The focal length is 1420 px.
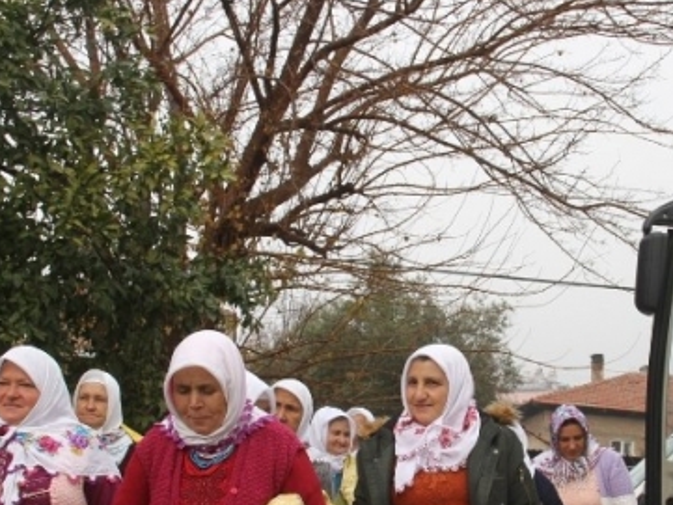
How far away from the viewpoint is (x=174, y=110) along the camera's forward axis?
1124cm

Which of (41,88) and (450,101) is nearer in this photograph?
(41,88)

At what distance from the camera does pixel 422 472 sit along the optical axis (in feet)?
17.0

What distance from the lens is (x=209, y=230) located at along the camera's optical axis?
1157 centimetres

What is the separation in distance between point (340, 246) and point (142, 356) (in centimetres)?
307

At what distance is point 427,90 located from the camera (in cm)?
1201

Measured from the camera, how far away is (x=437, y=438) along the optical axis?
520 cm

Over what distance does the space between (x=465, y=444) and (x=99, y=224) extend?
4.34m

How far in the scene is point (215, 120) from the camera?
40.2 feet

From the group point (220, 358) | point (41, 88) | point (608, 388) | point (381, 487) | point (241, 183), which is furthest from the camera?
point (608, 388)

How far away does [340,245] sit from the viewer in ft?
40.6

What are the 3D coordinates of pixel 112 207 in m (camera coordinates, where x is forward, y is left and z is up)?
(9.11, 1.39, 0.28)

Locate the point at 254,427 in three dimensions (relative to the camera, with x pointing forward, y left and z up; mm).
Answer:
(4409, 252, -541)

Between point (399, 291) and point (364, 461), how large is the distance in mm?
7226

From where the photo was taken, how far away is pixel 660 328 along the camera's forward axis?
22.6ft

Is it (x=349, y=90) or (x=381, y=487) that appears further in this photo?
(x=349, y=90)

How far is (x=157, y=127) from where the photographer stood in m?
9.89

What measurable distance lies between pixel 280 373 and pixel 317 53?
3.14 metres

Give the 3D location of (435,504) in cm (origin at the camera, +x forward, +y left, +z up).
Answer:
(513, -36, -92)

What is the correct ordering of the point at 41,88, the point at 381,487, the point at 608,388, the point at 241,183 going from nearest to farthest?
the point at 381,487, the point at 41,88, the point at 241,183, the point at 608,388

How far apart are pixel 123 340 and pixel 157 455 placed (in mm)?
5216

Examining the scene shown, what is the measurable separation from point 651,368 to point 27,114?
4.52 meters
